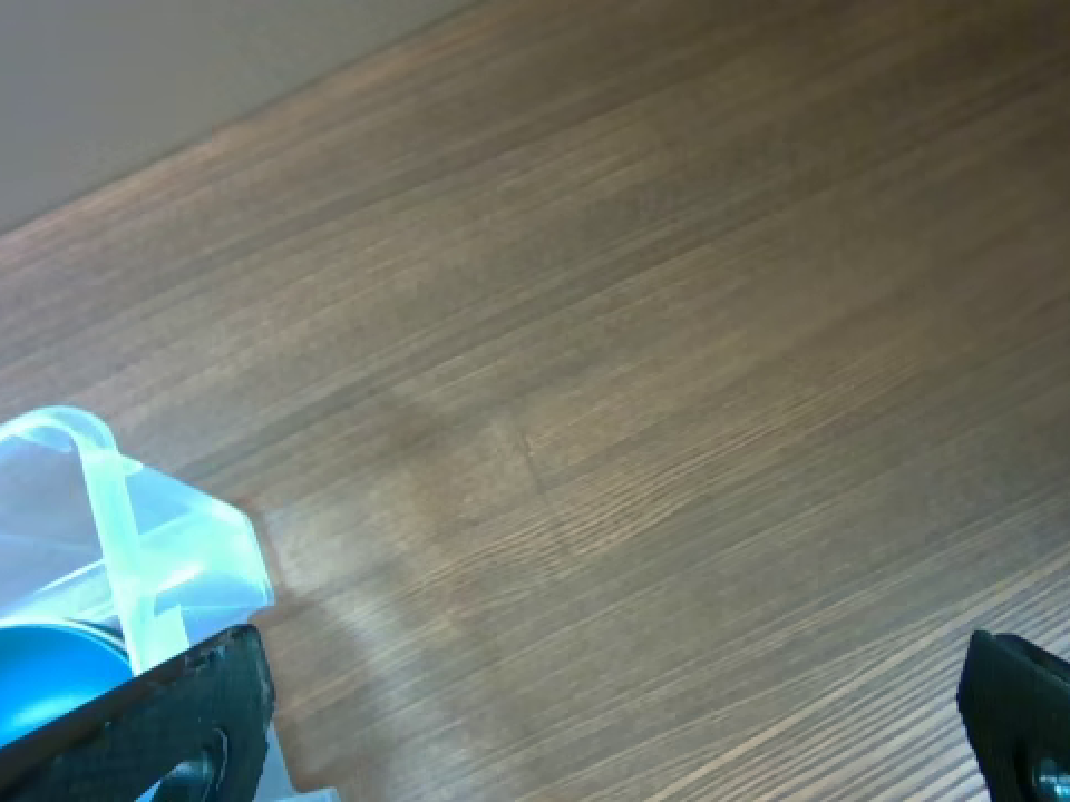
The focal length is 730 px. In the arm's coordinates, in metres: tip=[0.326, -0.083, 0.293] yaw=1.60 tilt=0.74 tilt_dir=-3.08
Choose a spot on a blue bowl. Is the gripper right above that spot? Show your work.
Blue bowl: at (12, 671)
Going straight down, the gripper lands at: (653, 638)
Error right in the image: about -0.316 m
Error up in the image: about -0.017 m
Image right, in the arm's axes = (cos(yaw), sin(yaw)) = (cos(1.60), sin(1.60)) = (-0.029, 1.000)
Image up, in the arm's axes = (-sin(yaw), cos(yaw)) = (-1.000, -0.029)
Move = error right * image right + error up * image up = -0.316 * (-0.029, 1.000) + (-0.017) * (-1.000, -0.029) = (0.026, -0.316) m
New position = tip + move = (0.326, -0.083) + (0.026, -0.316) = (0.352, -0.399) m
Distance to move = sqrt(0.026^2 + (-0.316)^2) = 0.317 m
Lined up (within 0.02 m)? 0.317 >= 0.02, so no
